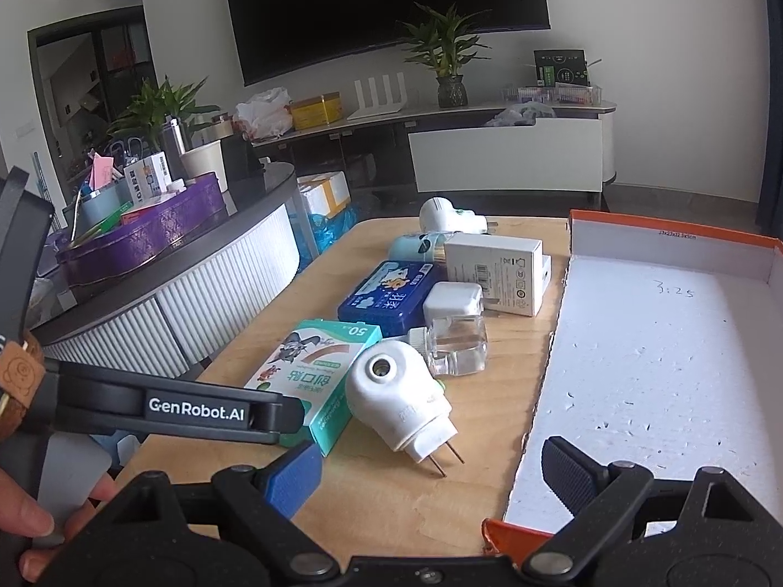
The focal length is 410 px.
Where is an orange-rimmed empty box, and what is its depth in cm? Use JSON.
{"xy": [688, 368], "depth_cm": 23.7}
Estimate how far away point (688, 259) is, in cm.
32.7
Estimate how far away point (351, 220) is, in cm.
138.6
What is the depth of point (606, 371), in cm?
24.9
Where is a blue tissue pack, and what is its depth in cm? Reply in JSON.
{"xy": [387, 296], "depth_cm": 30.5}
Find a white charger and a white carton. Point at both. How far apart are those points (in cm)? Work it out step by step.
White charger: pixel (454, 302), depth ≈ 29.5 cm
White carton: pixel (498, 272), depth ≈ 30.2 cm
Difference in the image plane ≈ 4.1 cm
Depth difference = 30.2 - 29.5 = 0.7 cm
Straight-line distance = sqrt(difference in the image plane^2 + depth difference^2) = sqrt(4.1^2 + 0.7^2) = 4.2 cm
